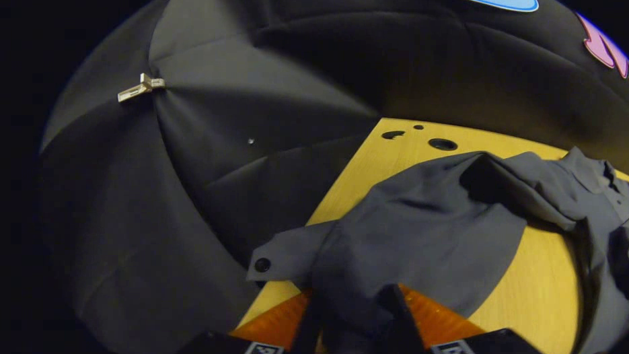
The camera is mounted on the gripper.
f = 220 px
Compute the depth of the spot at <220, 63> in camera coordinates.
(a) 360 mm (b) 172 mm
(a)
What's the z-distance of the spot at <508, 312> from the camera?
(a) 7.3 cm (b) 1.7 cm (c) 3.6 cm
(a)
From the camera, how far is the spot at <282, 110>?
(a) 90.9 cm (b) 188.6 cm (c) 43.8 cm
(c)
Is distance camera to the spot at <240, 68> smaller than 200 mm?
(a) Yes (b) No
(b)
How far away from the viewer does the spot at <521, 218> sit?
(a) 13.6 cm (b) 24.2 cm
(a)
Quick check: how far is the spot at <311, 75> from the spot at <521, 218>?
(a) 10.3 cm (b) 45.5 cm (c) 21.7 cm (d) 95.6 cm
(b)
